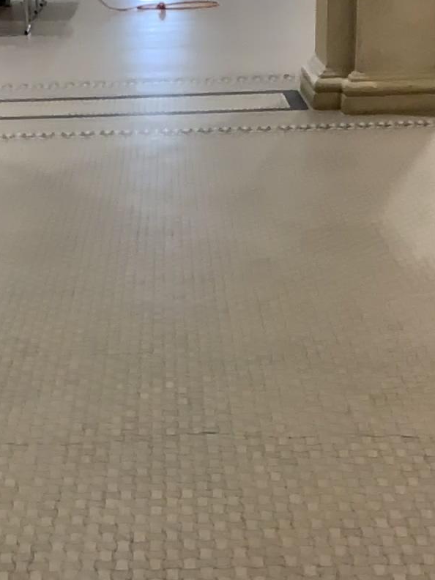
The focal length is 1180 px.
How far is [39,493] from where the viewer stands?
3.02 m

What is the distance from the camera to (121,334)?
13.2 ft

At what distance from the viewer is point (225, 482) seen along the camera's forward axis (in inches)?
121

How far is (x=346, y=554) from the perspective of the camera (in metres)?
2.76

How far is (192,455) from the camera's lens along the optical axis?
322 cm
